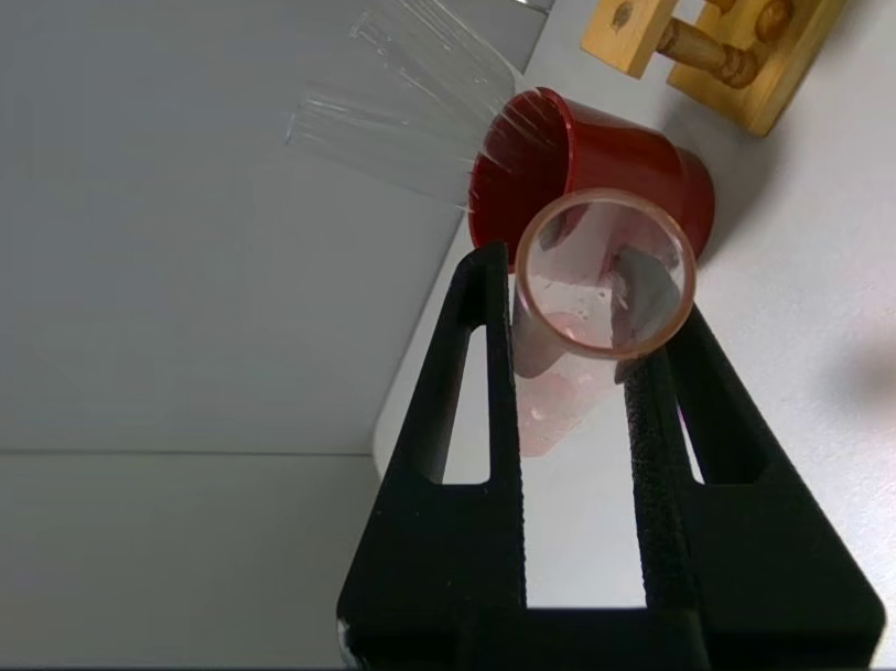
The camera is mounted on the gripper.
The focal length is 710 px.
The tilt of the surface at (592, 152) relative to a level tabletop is 85 deg.
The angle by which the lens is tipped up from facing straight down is 62 deg.
